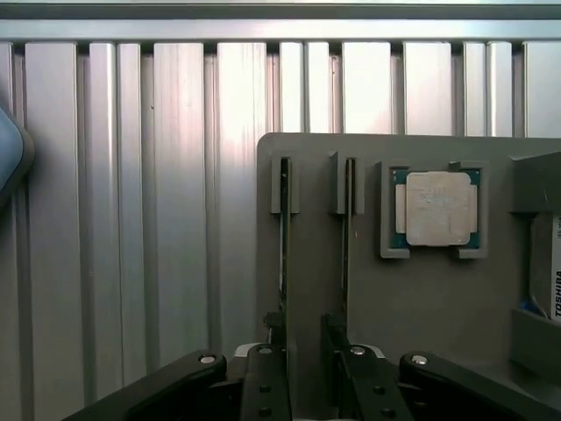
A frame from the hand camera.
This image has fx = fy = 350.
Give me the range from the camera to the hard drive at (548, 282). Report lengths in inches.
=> 7.6 in.
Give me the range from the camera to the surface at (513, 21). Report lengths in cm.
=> 22.3 cm.
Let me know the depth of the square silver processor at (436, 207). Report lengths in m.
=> 0.199 m.
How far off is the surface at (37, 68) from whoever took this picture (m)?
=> 0.214 m.
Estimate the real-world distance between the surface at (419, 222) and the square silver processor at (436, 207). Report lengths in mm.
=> 13 mm.
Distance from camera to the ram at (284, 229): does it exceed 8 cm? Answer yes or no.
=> Yes.
